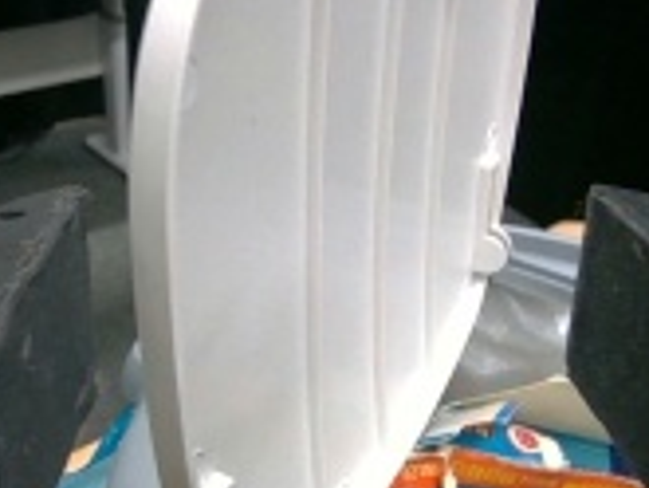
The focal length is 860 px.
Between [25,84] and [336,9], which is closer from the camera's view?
[336,9]

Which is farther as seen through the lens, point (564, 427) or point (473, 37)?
point (564, 427)

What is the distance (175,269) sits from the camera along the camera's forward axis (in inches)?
4.16

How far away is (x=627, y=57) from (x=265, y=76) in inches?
57.06

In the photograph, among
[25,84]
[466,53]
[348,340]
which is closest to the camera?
[348,340]

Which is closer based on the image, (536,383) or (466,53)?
(466,53)

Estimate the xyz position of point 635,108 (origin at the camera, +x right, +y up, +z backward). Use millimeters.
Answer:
(518, 226, -1466)

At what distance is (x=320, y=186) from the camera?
0.496ft

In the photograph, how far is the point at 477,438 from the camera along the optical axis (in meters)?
0.238

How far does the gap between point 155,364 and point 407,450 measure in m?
0.134

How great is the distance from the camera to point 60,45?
2.107 meters

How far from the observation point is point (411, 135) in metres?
0.189

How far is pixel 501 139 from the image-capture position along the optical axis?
0.248m

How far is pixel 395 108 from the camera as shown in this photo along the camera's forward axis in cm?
17.5

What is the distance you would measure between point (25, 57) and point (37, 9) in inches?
6.00

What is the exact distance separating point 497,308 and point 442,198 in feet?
0.191

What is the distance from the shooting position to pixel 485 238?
0.832ft

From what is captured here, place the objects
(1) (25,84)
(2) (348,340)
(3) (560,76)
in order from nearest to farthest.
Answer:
(2) (348,340) → (3) (560,76) → (1) (25,84)

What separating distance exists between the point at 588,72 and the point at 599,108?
6.5cm

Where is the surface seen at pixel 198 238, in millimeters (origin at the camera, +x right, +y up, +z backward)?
(-18, 1, -120)

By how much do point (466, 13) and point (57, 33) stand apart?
2.076m

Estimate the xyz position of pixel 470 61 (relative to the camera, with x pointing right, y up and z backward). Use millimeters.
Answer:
(35, 44, -212)

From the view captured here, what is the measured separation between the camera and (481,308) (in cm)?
26.4
